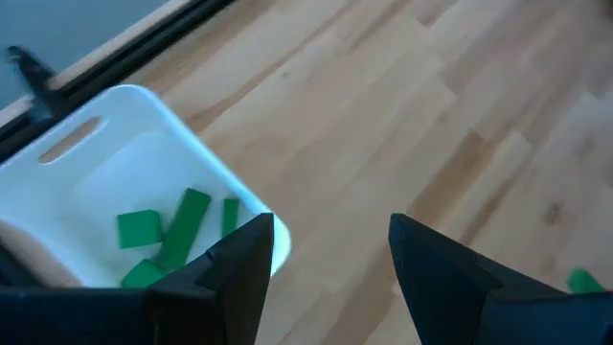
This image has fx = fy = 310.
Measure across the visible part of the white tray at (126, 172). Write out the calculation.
Physical size ~ 14.4 cm
Opposite edges: (49, 249), (200, 141)
Apparent size = sqrt((200 - 49)**2 + (249 - 141)**2) = 186 px
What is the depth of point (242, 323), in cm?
7.1
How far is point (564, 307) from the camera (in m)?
0.044
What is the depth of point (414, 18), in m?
0.422
